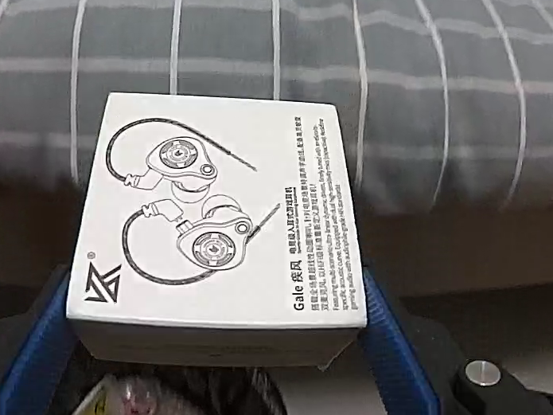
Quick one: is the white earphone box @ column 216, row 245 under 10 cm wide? yes
